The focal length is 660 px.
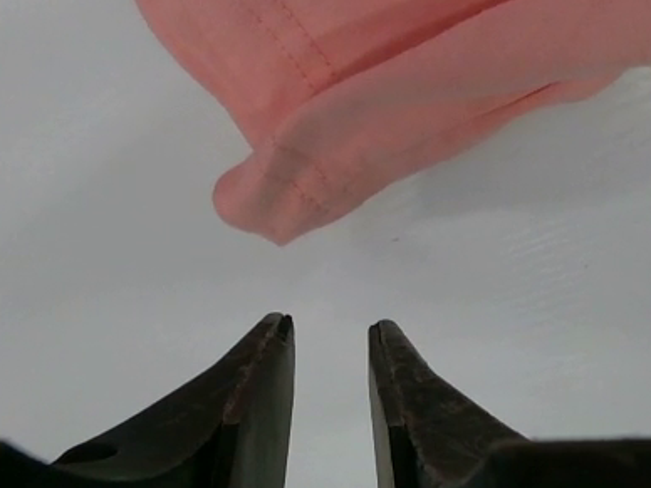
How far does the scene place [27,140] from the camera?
0.627 ft

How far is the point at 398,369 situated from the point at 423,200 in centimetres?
6.8

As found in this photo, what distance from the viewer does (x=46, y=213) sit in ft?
0.678

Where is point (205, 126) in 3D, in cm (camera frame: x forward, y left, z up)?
(17.1, 3.1, 3.0)

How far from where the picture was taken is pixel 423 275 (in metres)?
0.178

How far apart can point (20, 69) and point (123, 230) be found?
0.172 ft

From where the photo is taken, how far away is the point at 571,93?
0.427 feet

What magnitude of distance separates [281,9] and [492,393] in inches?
4.91

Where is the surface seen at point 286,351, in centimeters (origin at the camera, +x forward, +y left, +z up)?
(15.0, 0.9, -2.4)

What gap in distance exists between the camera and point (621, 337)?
170mm

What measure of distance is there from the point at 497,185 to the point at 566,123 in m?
0.022

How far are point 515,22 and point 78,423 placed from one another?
238 mm

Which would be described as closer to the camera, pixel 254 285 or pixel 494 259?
pixel 494 259

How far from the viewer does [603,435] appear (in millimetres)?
192

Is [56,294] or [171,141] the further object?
[56,294]

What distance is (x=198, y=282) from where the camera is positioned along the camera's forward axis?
0.673 ft

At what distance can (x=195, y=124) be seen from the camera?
171 millimetres

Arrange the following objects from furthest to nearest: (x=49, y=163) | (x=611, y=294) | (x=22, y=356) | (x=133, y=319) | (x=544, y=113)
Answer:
1. (x=22, y=356)
2. (x=133, y=319)
3. (x=49, y=163)
4. (x=611, y=294)
5. (x=544, y=113)

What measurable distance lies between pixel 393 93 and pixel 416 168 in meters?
0.027

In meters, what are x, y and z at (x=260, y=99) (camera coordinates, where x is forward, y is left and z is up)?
(0.157, 0.015, 0.034)

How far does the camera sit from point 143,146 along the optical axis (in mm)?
181

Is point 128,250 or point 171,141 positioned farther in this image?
point 128,250

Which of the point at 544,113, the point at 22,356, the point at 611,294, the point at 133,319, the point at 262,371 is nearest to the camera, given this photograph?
the point at 262,371
